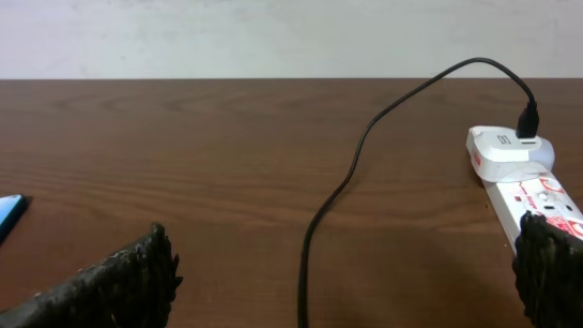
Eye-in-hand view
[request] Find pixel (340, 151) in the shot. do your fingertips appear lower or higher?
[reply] Lower.
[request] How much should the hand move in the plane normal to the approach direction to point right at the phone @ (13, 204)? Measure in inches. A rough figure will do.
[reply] Left by 13 in, then down by 6 in.
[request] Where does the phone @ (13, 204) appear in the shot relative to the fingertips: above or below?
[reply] Above.
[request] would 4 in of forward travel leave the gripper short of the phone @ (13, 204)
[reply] Yes.
